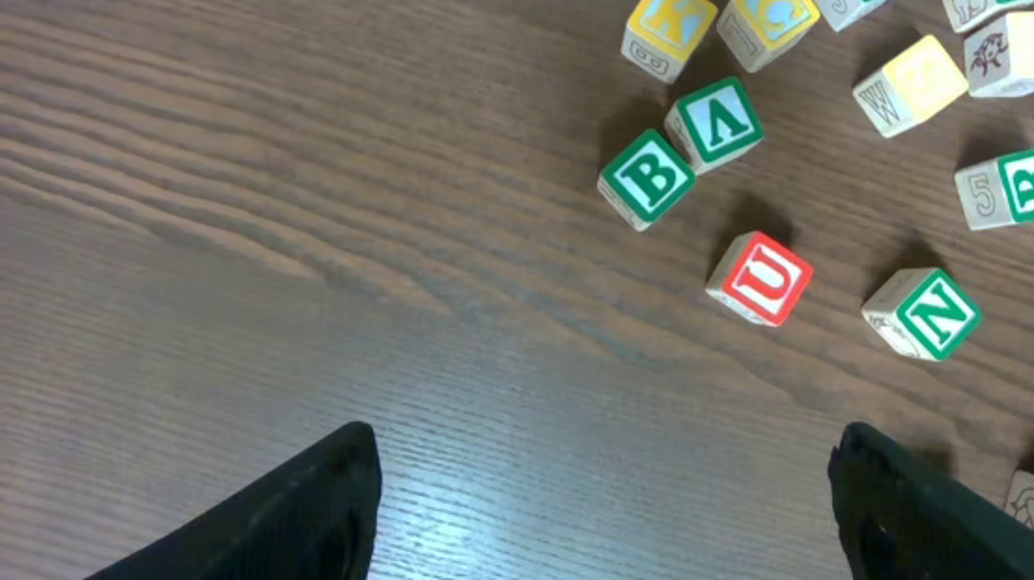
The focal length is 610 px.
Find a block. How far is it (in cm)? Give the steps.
Position in the image: (674, 13)
Endpoints: (636, 9), (695, 48)
Span in the image = √((695 - 636)² + (48 - 9)²) = 71 px
True span ≈ 3.0 cm
Distance = focal length × true span / span in the image = 610 × 3.0 / 71 = 25.8 cm
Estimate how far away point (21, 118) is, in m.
0.269
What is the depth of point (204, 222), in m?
0.270
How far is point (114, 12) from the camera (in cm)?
27.5
